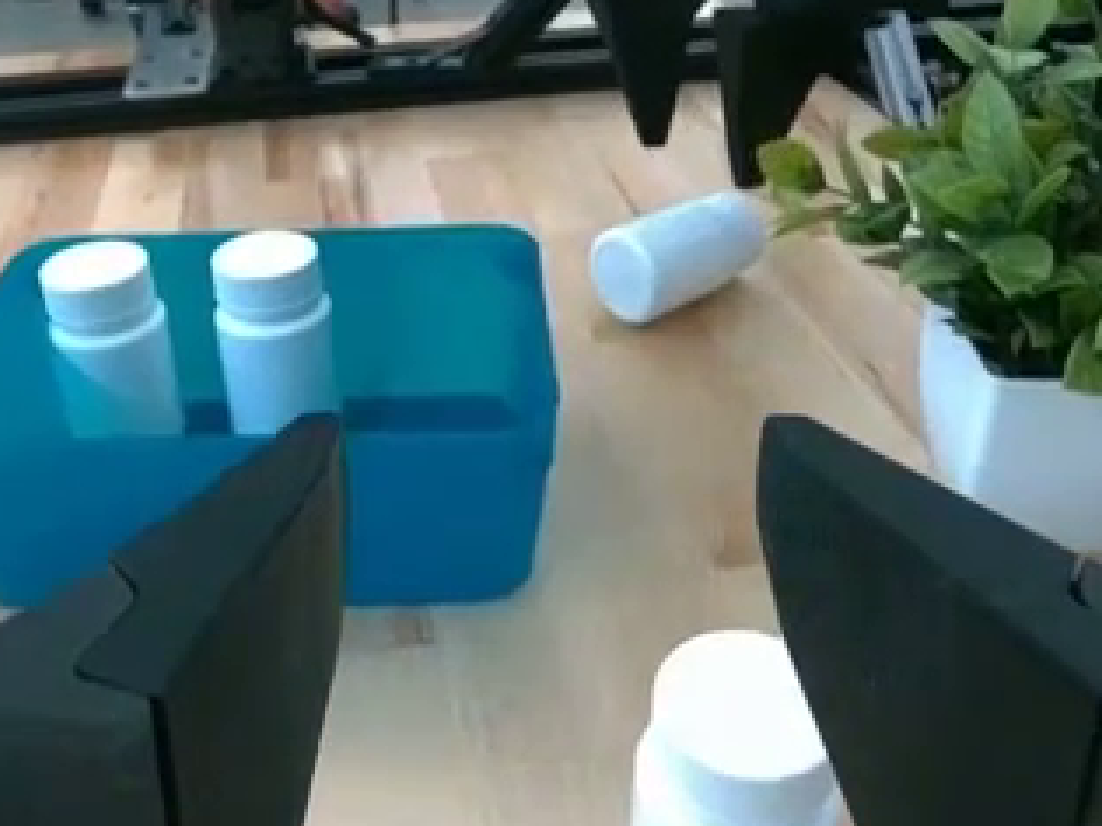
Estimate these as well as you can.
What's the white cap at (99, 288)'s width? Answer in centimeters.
3.4 centimetres
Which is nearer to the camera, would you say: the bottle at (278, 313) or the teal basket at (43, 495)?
the teal basket
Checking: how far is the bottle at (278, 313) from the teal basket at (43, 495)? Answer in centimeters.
9.7 centimetres
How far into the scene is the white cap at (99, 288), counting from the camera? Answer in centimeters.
36.7 centimetres
